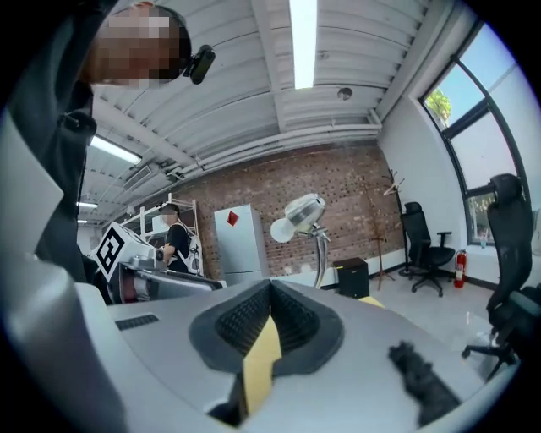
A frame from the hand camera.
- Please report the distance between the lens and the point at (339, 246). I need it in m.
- 1.95 m
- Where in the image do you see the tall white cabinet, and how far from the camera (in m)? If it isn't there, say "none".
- (239, 243), 1.57 m
